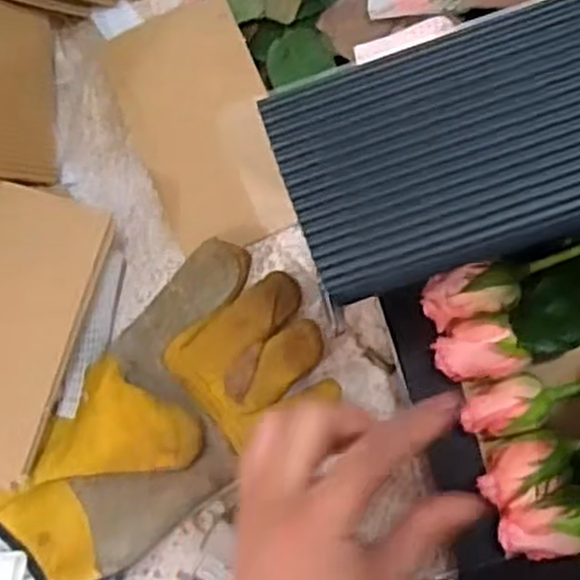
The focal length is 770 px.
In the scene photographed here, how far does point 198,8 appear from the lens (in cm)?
42.2

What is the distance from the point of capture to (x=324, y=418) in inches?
12.61

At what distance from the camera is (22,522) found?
0.437 metres

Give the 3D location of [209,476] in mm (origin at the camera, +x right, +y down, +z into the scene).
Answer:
(-39, 94, 409)

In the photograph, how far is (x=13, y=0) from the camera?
1.369 ft

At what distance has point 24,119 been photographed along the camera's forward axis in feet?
1.402

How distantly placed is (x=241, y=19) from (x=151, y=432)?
22.8 cm

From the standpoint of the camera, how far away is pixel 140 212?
0.446 metres

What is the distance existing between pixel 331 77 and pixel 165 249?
25.6 centimetres

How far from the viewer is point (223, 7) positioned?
0.421 meters

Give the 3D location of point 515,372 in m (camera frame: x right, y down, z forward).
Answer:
(0.104, 0.037, 0.348)

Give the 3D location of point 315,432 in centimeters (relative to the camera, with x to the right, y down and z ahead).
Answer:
(1.1, 5.7, 31.7)

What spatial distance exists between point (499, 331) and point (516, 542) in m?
0.093

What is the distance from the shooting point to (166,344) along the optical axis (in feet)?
1.369

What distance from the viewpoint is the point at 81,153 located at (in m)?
0.450

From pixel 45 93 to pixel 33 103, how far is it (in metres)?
0.012

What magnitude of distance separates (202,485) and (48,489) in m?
0.084
